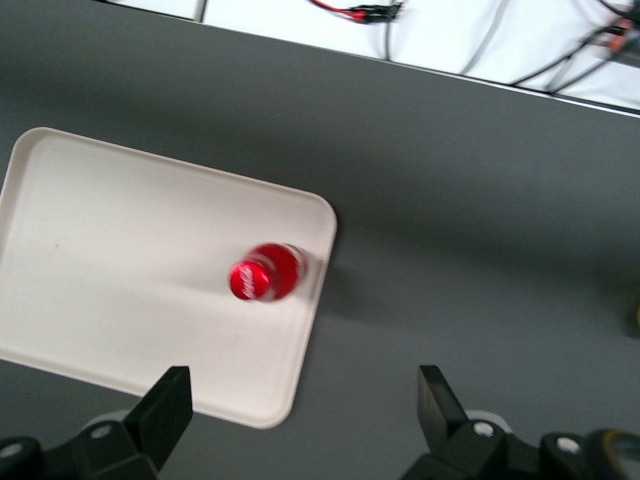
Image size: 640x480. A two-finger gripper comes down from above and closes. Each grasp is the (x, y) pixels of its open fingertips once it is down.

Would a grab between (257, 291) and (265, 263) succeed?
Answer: No

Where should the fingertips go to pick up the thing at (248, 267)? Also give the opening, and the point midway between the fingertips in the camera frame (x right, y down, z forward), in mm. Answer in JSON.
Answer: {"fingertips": [[214, 260], [308, 290]], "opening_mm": 77, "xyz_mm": [-49, 27, 299]}

